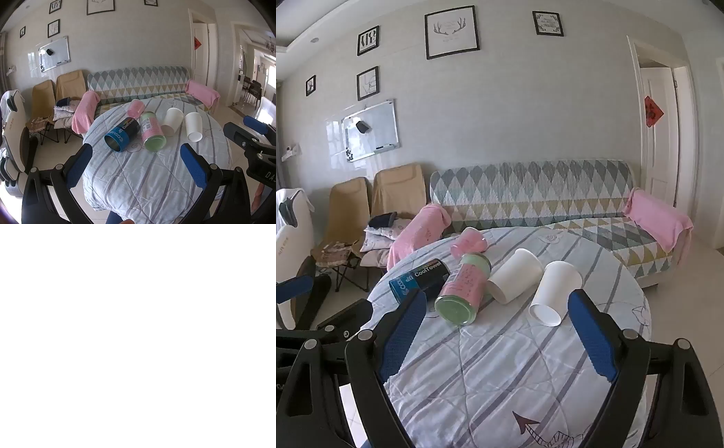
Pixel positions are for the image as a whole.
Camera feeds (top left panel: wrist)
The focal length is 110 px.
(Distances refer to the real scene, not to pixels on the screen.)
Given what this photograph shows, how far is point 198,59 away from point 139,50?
175.9cm

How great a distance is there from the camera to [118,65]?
1435mm

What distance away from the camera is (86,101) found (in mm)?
1015

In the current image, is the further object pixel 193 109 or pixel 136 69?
pixel 136 69

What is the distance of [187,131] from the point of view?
1.027 feet

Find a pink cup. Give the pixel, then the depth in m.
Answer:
(136, 108), 0.444 m

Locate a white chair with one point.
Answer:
(12, 129)

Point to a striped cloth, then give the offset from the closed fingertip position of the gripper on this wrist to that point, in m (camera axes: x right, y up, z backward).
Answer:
[138, 172], offset (0.007, -0.115, -0.110)

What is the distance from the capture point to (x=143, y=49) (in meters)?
1.394

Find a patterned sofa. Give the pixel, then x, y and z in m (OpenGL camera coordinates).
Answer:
[138,82], at (0.035, 0.419, -1.417)

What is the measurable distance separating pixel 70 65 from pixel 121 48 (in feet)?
2.626

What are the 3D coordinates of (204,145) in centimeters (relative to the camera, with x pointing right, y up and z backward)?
(22.8, -10.5, -28.6)

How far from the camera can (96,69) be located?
1.384m

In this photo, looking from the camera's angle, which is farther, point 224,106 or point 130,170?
point 224,106

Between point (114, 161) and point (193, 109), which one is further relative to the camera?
point (193, 109)

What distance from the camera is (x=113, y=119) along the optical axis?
453mm

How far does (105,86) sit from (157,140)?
1.231m

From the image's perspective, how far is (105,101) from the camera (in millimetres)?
1387

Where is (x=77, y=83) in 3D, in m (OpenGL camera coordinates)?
(-0.834, 0.423, -1.307)

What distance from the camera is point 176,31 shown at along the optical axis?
1316mm

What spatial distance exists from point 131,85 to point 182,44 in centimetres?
121.7
